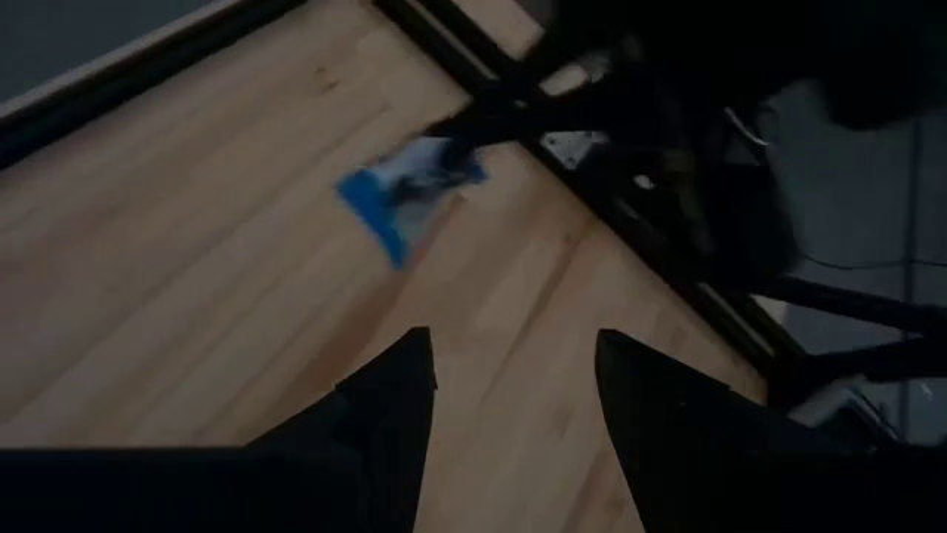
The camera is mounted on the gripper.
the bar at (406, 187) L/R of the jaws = left
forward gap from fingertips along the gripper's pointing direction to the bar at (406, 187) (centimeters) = 5.4
